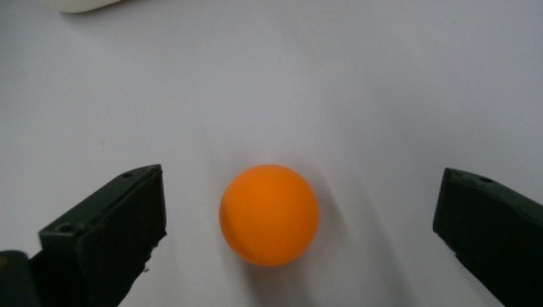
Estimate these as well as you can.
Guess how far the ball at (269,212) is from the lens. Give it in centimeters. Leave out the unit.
9.9
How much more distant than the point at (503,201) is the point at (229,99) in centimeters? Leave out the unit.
9.2
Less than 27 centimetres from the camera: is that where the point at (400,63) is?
yes
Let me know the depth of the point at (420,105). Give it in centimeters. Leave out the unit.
14.7
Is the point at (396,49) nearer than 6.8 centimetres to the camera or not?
no
